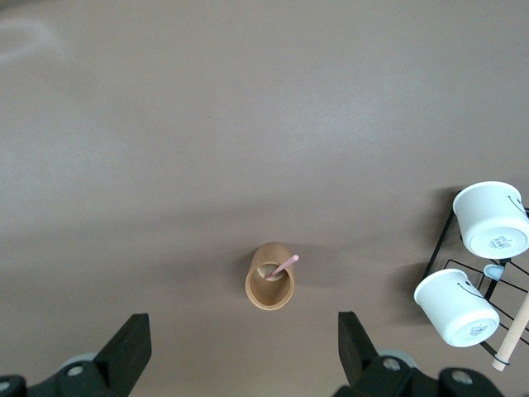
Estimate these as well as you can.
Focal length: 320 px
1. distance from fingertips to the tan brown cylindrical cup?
0.418 meters.
